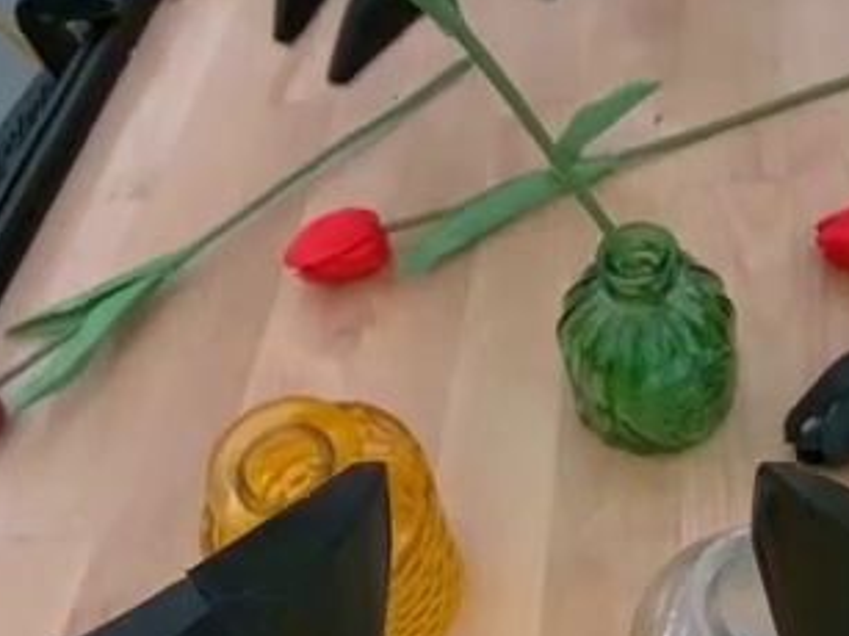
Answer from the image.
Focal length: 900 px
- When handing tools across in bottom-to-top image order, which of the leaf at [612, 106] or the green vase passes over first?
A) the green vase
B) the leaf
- A)
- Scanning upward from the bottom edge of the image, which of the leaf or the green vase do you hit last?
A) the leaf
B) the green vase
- A)
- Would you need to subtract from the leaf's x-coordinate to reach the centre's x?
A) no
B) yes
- B)
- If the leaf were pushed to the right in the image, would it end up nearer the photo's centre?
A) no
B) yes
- A)
